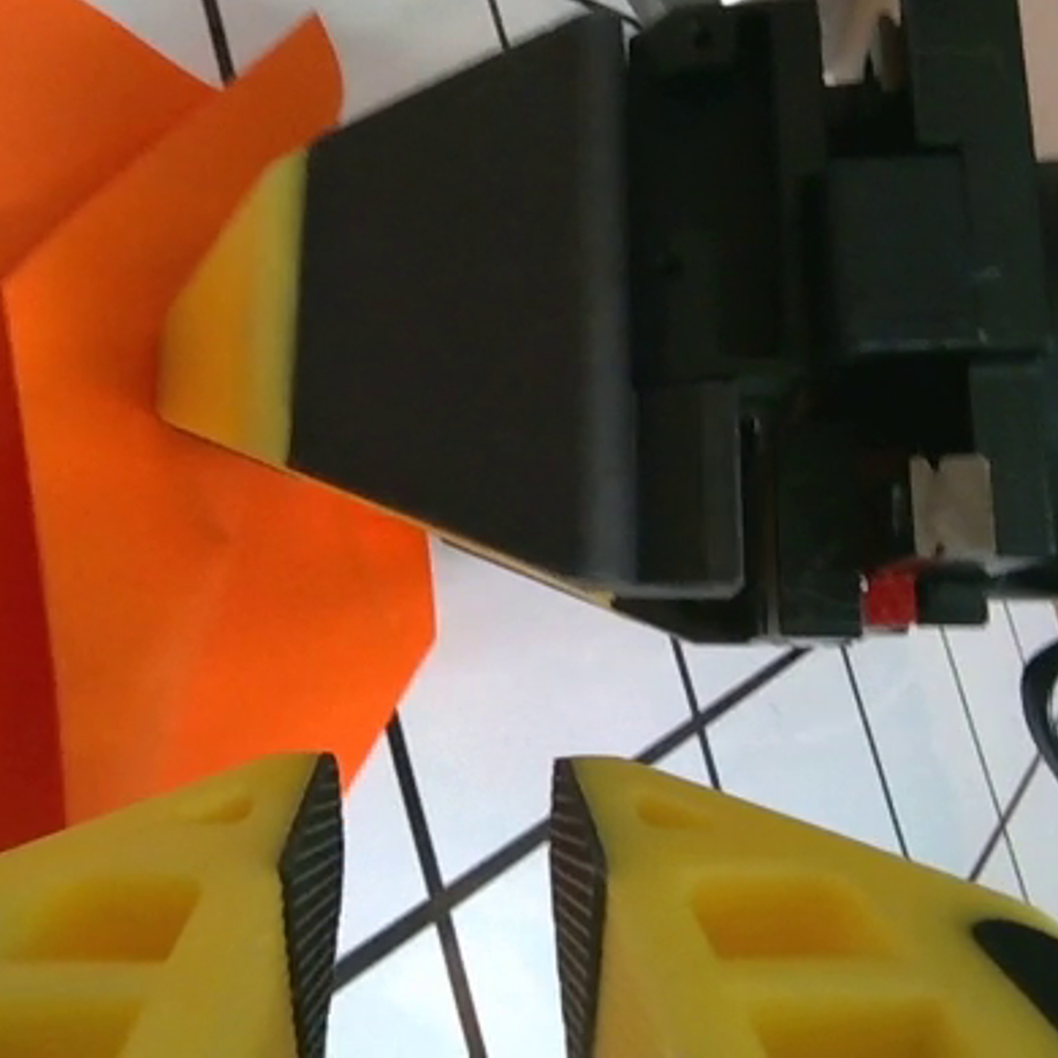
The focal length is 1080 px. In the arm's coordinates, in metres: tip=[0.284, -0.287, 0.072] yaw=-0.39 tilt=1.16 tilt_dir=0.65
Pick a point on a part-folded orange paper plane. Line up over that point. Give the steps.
Part-folded orange paper plane: pixel (131, 611)
Going straight down, the gripper lands at: (54, 840)
Offset right in the image ≈ 0.005 m
Offset up in the image ≈ 0.030 m
Image right, in the arm's axes = (cos(yaw), sin(yaw)) = (cos(-0.39), sin(-0.39)) = (0.925, -0.380)
Image up, in the arm's axes = (-sin(yaw), cos(yaw)) = (0.380, 0.925)
Move = offset right × image right + offset up × image up = 0.005 × (0.925, -0.380) + 0.030 × (0.380, 0.925) = (0.016, 0.026) m
New position = tip + move = (0.284, -0.287) + (0.016, 0.026) = (0.300, -0.261) m
Distance to move = √(0.016² + 0.026²) = 0.031 m
Lined up to begin with (within 0.02 m)? 0.031 ≥ 0.02, so no
